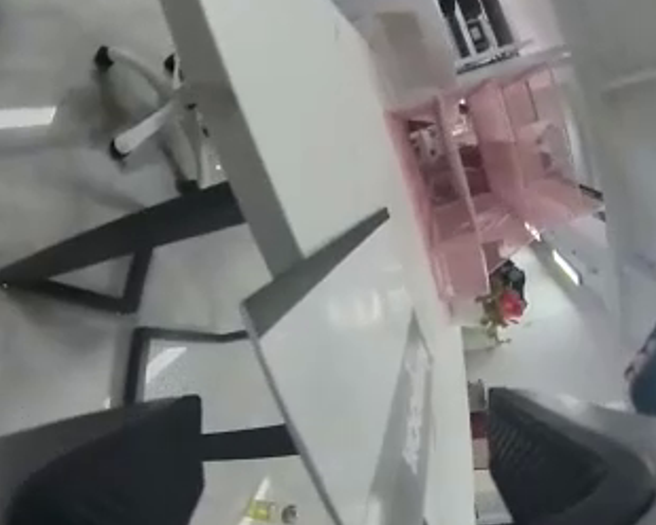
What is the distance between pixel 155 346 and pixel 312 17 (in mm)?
826

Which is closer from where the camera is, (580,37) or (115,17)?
(115,17)

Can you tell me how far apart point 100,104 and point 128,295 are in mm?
556

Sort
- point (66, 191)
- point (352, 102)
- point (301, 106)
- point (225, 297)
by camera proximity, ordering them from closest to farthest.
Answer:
point (301, 106) < point (352, 102) < point (66, 191) < point (225, 297)

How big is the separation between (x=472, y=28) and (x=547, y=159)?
2.92 m

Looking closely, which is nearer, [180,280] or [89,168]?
[89,168]

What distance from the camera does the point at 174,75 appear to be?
0.99 m

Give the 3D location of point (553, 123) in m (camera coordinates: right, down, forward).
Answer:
(0.319, -0.194, 0.369)

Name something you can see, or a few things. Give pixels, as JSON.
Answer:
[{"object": "notebook", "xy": [405, 403]}]

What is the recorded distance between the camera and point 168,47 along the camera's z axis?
3.385 ft

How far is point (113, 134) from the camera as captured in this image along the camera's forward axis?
78.5 cm

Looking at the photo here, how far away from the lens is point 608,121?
2459mm

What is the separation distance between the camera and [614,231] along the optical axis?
285.8 centimetres

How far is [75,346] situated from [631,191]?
4.37 metres

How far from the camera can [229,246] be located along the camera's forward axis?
1162mm

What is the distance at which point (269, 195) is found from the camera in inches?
4.10

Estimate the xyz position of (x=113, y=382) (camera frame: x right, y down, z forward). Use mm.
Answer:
(-512, 290, 666)

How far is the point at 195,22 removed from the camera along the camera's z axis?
3.32 inches
